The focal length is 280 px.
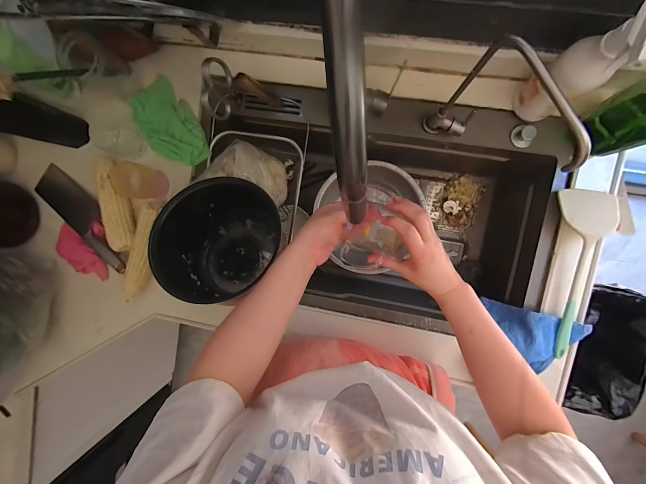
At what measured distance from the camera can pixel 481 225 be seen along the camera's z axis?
716 millimetres

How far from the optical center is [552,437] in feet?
1.015

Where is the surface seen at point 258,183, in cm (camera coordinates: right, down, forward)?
(-12.7, -11.6, 54.4)

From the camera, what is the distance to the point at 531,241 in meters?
0.549

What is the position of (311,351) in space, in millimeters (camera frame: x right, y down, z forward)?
(-19, 179, 450)

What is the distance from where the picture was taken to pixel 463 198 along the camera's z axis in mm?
729

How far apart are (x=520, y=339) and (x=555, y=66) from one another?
45.2cm

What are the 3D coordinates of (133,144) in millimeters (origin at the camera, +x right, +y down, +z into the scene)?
(-402, -206, 587)

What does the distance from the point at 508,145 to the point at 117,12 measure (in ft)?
2.210

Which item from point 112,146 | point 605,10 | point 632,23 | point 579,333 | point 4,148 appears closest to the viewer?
point 632,23

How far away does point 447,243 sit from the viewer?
2.486 ft

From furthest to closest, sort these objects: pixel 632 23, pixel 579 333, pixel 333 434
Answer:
pixel 579 333 → pixel 632 23 → pixel 333 434

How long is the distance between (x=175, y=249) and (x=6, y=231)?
41.8cm

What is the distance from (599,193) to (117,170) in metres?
0.908

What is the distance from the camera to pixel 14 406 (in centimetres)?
71.2

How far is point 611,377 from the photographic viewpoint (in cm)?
62.3

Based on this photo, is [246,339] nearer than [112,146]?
Yes

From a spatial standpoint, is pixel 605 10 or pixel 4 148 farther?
pixel 4 148

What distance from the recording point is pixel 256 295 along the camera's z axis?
1.236 feet

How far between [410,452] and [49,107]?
80.7 centimetres

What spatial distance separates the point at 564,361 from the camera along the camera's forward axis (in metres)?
0.526

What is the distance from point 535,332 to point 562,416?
20.8 cm

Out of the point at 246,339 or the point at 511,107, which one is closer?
the point at 246,339
